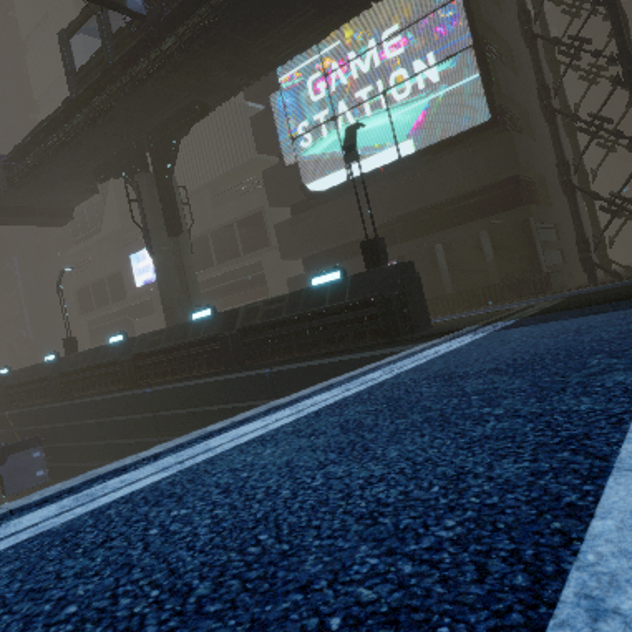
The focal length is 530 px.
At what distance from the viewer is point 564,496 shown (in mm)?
2260

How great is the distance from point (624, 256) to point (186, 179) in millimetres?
46639

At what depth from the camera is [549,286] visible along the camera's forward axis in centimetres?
2196

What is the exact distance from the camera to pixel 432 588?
1.72m

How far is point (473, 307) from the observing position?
2354 cm

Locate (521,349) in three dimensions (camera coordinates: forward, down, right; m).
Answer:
(7.11, 0.41, 2.49)

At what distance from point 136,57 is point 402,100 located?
450 inches

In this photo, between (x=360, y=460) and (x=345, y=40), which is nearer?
(x=360, y=460)

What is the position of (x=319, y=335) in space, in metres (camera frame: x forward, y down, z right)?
(15.64, 0.58, 0.00)

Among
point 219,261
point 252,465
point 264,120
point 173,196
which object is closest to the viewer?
point 252,465

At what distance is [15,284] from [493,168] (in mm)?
48985

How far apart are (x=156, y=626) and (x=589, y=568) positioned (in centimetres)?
135

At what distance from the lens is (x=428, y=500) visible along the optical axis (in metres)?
2.46

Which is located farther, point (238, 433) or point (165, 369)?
point (165, 369)

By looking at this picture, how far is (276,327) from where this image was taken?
16645 millimetres

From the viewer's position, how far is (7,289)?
54.2m

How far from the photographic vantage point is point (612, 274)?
70.3 feet

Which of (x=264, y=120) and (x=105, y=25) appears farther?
(x=264, y=120)

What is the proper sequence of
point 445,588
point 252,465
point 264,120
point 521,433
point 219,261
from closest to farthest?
point 445,588 → point 521,433 → point 252,465 → point 264,120 → point 219,261

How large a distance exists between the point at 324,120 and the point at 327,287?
13.3 meters

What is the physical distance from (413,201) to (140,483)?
22242mm

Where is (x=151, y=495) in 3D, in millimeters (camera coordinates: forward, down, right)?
(3389, 1188, -1096)

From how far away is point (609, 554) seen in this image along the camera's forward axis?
1765 millimetres
